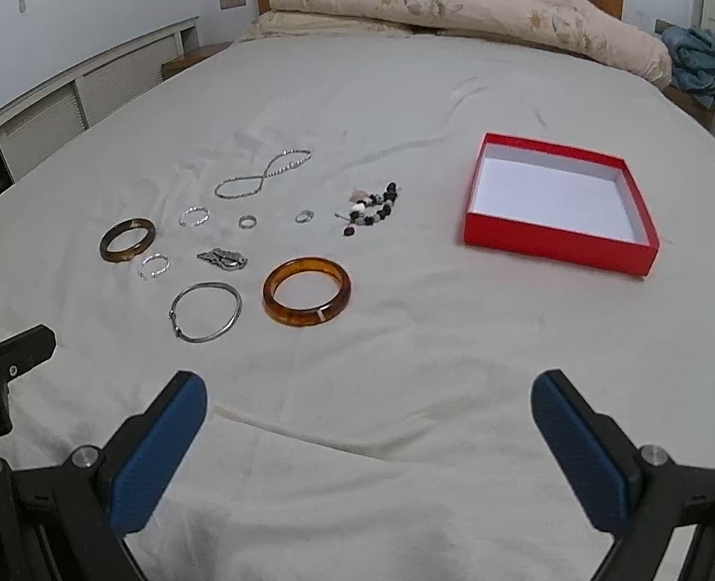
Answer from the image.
1. From this vantage point, how far off is the white bed located at (437, 372)?
The camera is 28.0 centimeters from the white bed located at (437, 372).
2. How much distance lies between pixel (295, 234) and the white bed located at (437, 372), point to point?
Looks like 21.3 centimeters.
3. Between pixel (468, 492) and pixel (639, 267), which is further from where the shot was taken?
Pixel (639, 267) is further away.
4. Who's closer to the camera, the empty red box located at (558, 241) or pixel (496, 391)?
Should be pixel (496, 391).
5. Who's closer to the camera, pixel (277, 342) or pixel (449, 180)?
Pixel (277, 342).
6. What's the depth to pixel (295, 234)?
Looks like 40.4 centimeters.
